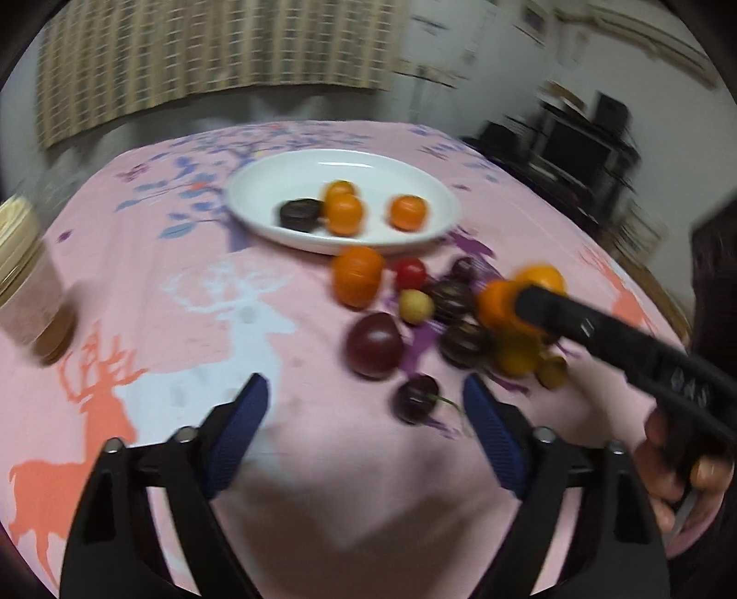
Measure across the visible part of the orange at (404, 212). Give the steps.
Real size ≈ 3.7 cm
Edge pixels: (389, 211), (426, 215)
Size in pixels = √((426 − 389)² + (215 − 211)²) = 37 px
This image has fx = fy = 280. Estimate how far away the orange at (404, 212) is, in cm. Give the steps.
Distance = focal length × real size ÷ size in pixels = 280 × 3.7 ÷ 37 = 28.0 cm
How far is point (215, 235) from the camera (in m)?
0.25
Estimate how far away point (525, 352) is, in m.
0.17
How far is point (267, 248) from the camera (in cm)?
23.9
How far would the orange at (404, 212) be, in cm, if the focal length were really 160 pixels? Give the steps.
Distance = focal length × real size ÷ size in pixels = 160 × 3.7 ÷ 37 = 16.0 cm
